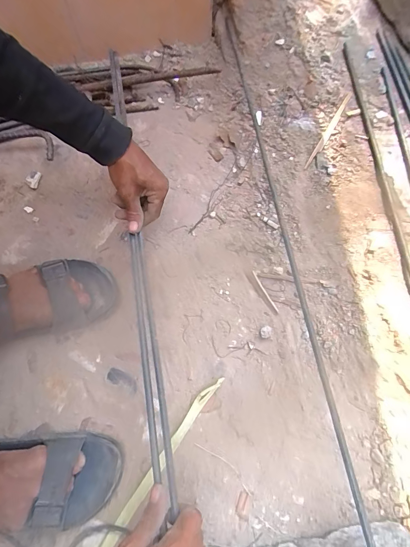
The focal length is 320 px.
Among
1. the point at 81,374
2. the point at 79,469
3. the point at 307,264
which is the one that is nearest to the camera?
the point at 79,469

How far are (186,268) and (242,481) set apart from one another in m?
0.316

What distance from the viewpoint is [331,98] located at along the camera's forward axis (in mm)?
588

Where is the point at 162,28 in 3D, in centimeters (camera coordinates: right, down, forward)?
(-9.8, -56.2, 74.5)

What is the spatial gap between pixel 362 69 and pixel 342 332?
1.591 feet

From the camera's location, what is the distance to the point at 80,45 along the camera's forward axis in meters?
0.639

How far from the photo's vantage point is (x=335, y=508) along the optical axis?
1.407 feet

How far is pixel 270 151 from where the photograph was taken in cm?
60.0

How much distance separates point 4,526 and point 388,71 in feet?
2.978

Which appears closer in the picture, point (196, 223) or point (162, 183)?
point (162, 183)

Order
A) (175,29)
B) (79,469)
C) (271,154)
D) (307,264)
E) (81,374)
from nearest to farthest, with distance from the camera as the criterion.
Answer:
(79,469)
(81,374)
(307,264)
(271,154)
(175,29)

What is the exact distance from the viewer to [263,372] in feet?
1.594

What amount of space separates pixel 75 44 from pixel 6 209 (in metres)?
0.355

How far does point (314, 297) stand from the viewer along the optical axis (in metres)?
0.515

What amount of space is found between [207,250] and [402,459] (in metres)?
0.407

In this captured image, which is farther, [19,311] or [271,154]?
[271,154]

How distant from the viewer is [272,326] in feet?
1.658

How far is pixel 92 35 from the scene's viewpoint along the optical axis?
627 millimetres

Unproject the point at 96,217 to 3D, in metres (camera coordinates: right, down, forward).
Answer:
(-0.192, -0.098, 0.571)

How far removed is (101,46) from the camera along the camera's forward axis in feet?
2.095

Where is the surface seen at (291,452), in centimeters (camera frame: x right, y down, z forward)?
(12.1, 24.8, 44.9)

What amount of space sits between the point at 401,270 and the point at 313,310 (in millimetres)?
139
